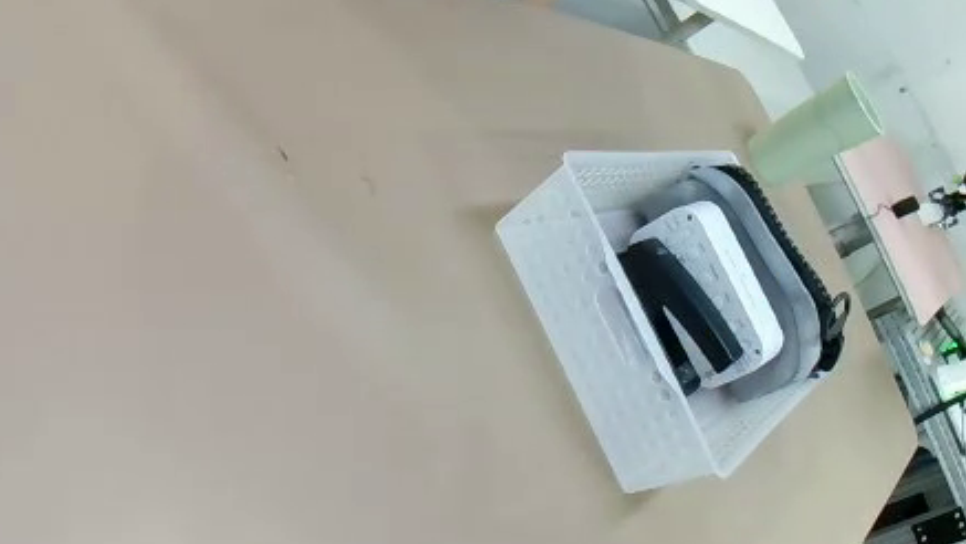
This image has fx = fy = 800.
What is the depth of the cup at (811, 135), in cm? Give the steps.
Actual span ≈ 7.9 cm
Edges: (792, 108), (829, 161)
Span in pixels = √((829 - 792)² + (161 - 108)²) = 65 px
Distance = focal length · actual span / span in pixels = 800 · 7.9 / 65 = 97.2 cm
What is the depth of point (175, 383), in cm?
30.6
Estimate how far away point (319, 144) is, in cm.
42.1
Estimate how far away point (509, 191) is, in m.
0.541
